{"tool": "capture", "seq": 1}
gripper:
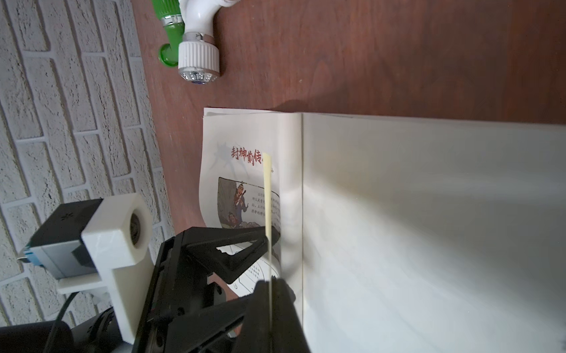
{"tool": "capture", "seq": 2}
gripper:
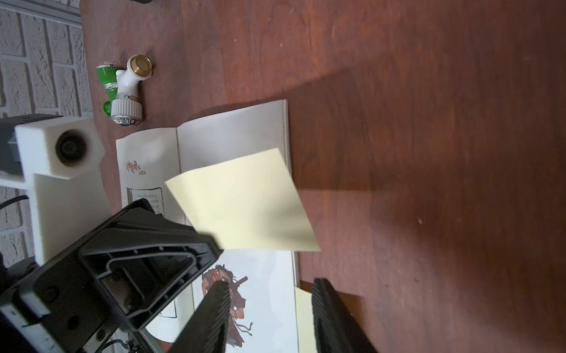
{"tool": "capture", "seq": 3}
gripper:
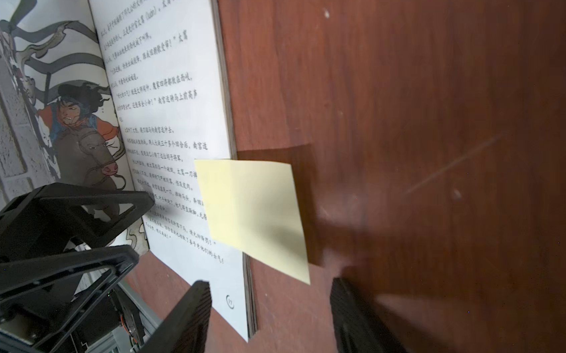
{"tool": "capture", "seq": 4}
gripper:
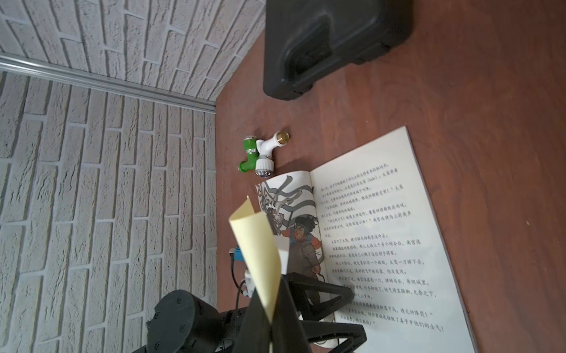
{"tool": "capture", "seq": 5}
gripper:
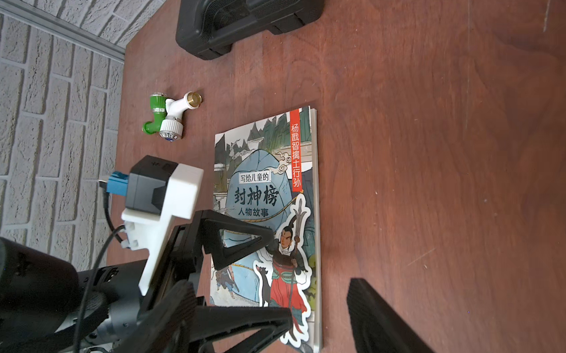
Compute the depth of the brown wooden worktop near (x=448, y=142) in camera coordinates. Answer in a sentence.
The depth is 181 mm.
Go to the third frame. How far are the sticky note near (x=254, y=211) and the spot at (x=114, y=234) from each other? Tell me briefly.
Close to 162 mm.
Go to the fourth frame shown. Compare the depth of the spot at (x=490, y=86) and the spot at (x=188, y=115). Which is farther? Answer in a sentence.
That's the spot at (x=188, y=115).
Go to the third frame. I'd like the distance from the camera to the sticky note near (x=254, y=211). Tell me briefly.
116 mm, roughly.
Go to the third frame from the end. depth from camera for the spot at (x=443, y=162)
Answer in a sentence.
It's about 64 mm away.
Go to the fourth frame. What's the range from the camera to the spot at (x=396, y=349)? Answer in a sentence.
The depth is 256 mm.
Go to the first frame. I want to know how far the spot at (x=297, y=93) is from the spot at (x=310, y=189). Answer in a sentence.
That's roughly 60 mm.
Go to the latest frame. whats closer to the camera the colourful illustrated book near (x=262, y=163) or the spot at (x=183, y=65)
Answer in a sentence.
The colourful illustrated book near (x=262, y=163) is nearer the lens.
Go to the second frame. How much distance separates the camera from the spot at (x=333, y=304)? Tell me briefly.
78 mm.
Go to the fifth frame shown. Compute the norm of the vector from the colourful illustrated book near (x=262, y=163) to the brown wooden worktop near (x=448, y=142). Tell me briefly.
~194 mm
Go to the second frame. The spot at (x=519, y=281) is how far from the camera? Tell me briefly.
89 mm.
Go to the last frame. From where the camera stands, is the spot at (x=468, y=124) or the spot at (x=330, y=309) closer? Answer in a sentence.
The spot at (x=468, y=124) is closer.
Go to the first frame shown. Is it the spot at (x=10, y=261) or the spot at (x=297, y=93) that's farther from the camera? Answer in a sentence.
The spot at (x=10, y=261) is farther.
